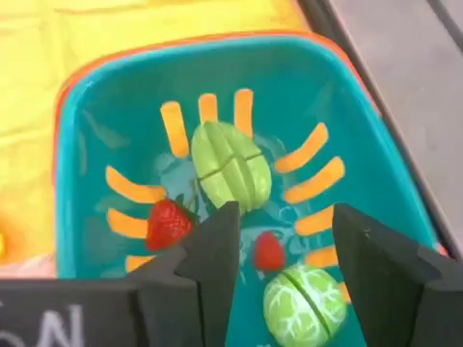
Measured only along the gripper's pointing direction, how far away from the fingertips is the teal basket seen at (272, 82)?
0.119 metres from the fingertips.
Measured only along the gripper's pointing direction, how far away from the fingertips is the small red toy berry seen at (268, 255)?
0.099 metres from the fingertips.
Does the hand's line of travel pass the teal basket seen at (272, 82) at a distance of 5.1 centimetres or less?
yes
